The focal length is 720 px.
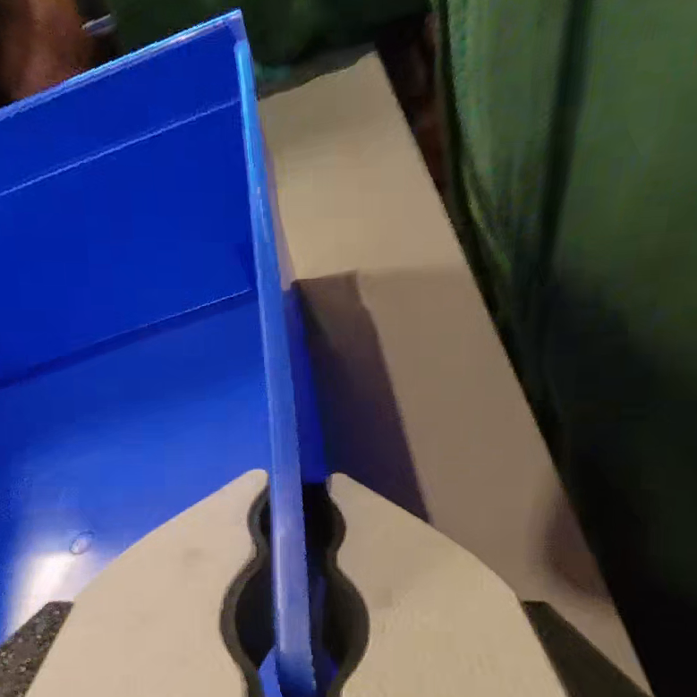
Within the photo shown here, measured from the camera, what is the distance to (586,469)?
8.88 inches

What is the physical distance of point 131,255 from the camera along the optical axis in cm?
33.0

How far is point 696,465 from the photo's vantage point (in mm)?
185

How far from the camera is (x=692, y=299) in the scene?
0.18 meters
